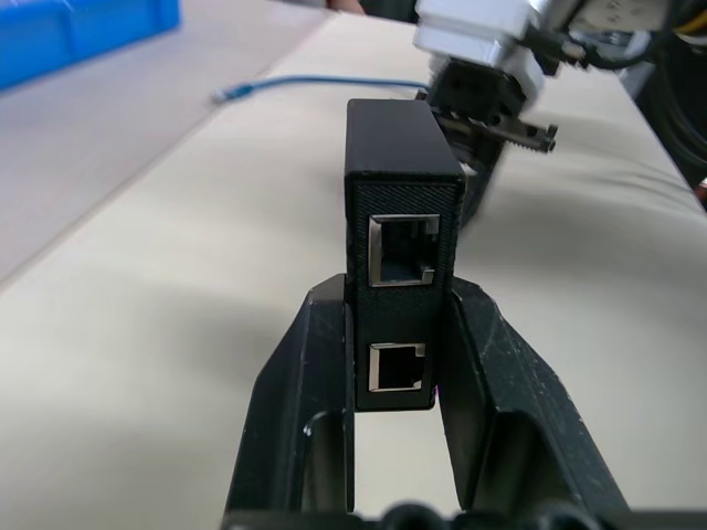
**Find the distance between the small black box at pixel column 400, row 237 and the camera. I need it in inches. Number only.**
3.0

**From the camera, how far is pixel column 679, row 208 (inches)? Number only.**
13.5

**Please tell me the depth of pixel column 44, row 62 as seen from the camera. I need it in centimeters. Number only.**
35.0

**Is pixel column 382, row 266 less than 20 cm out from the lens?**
yep

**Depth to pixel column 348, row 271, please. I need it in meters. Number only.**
0.080

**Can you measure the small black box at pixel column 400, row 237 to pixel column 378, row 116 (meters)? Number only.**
0.035

